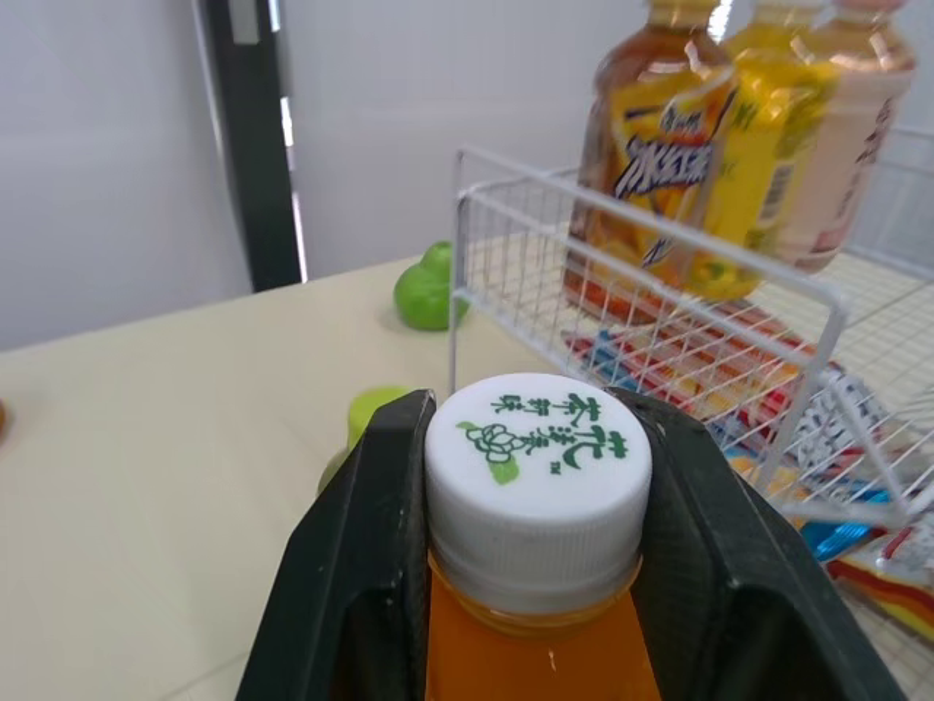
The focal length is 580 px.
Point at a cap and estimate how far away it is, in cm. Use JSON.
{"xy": [540, 459], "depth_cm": 7.4}
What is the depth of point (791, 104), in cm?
24.7
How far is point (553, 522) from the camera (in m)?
0.067
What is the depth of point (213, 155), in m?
0.728
